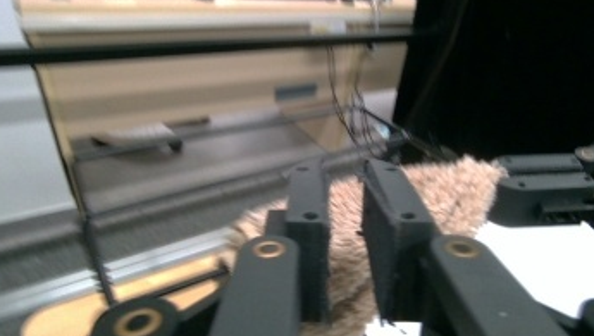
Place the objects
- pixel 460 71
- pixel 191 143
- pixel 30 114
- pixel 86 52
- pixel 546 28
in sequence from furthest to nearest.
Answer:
pixel 191 143, pixel 460 71, pixel 546 28, pixel 30 114, pixel 86 52

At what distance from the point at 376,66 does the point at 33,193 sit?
146.0 centimetres

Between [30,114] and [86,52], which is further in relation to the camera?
[30,114]

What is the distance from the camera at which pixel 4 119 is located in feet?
3.601

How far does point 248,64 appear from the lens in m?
1.446

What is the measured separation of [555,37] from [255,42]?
3.387ft

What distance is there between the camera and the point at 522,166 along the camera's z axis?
16.8cm

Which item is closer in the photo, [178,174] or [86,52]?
[86,52]

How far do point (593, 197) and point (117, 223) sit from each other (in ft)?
4.836

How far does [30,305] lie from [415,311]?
4.359 ft

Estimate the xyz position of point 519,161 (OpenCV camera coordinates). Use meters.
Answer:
(0.104, -0.003, 0.173)

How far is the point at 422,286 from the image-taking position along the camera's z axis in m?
0.074

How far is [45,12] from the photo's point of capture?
3.342 feet

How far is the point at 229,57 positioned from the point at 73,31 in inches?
19.89

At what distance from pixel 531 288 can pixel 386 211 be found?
53.0 cm

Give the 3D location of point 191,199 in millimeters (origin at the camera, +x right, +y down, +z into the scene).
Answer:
(-433, 128, 1551)

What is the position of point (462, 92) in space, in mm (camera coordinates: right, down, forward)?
(698, -320, 1560)

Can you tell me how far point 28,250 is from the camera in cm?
124.2

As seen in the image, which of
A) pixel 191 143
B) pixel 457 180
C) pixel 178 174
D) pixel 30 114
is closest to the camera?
pixel 457 180

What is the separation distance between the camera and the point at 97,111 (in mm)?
1253

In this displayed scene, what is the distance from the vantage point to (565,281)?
511 millimetres

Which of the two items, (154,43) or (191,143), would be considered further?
(191,143)

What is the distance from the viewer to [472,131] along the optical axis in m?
1.596
